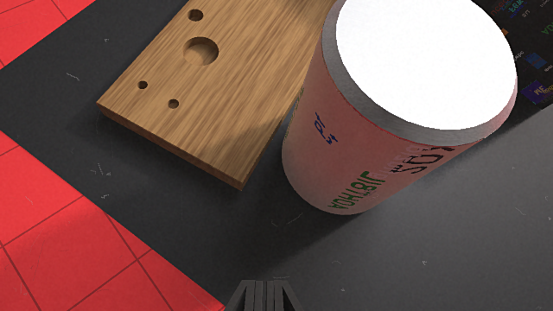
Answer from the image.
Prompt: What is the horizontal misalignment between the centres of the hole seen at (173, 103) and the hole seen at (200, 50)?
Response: about 4.3 centimeters

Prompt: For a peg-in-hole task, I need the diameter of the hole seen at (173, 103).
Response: about 0.7 centimeters

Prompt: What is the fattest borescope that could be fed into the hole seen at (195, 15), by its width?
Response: about 1.1 centimeters

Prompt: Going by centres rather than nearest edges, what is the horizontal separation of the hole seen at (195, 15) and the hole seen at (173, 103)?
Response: about 7.0 centimeters

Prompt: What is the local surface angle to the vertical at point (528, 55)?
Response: about 0 deg

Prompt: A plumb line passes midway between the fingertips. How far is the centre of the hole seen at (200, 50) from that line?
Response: about 15.2 centimeters

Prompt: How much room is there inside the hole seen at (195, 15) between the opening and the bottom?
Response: about 0.7 centimeters

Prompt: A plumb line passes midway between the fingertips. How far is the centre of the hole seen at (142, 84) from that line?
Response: about 13.8 centimeters

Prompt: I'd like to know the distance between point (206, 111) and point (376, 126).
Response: about 12.2 centimeters

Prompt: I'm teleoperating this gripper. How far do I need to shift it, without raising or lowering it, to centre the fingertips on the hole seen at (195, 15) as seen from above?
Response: about 18.2 centimeters

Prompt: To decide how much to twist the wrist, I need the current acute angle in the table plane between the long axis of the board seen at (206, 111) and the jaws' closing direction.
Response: about 62 deg

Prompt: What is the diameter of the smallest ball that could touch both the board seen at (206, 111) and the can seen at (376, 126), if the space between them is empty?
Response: about 0.6 centimeters

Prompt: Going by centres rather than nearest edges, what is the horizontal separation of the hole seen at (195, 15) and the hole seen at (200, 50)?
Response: about 3.0 centimeters

